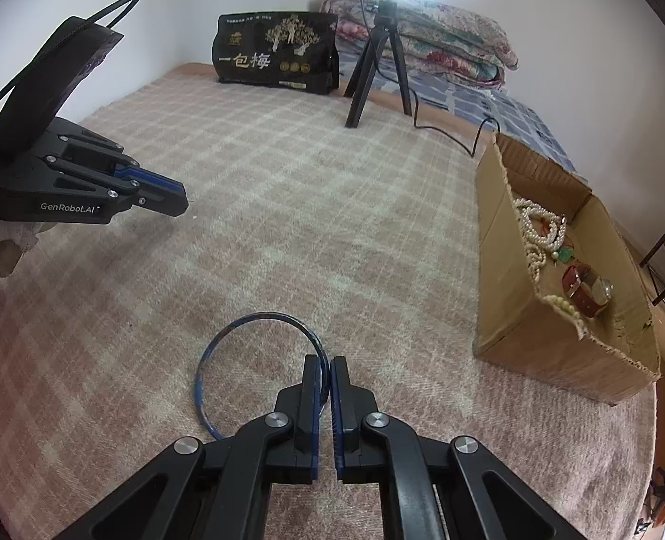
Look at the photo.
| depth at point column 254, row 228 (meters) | 0.200 |
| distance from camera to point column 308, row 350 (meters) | 0.150 |
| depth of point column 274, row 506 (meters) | 0.096 |
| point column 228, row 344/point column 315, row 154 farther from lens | point column 315, row 154 |
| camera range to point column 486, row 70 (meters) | 0.754 |
